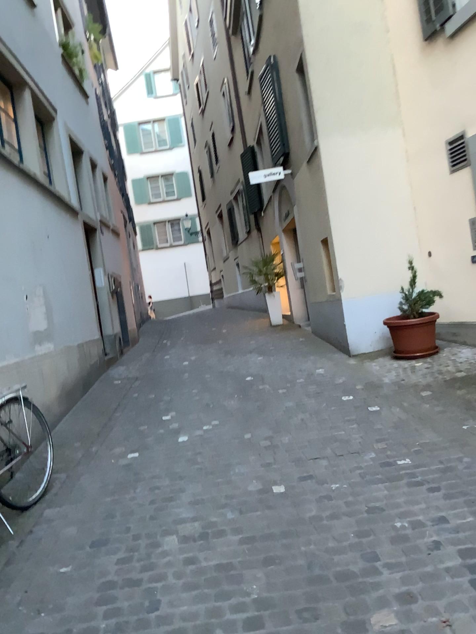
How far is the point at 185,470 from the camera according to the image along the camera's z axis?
3.59 meters

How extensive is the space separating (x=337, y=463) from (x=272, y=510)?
2.25 feet

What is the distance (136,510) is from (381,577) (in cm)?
149

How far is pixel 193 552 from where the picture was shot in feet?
8.27

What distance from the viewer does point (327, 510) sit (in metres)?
2.75

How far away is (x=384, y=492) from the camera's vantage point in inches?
112

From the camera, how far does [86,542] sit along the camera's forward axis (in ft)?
9.05

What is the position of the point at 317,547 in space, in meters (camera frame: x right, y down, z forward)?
(0.37, 1.09, 2.42)

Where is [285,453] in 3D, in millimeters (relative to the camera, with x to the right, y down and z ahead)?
(333, 991, 3646)

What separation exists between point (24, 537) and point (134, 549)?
720mm

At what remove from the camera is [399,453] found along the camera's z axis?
11.0 feet

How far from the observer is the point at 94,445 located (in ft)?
14.5

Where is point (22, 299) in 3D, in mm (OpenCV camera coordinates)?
(-1831, -89, 4500)

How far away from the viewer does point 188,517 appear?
2.88 metres

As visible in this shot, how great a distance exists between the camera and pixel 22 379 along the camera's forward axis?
4.45m

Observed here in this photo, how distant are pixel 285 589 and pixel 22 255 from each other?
3579 millimetres
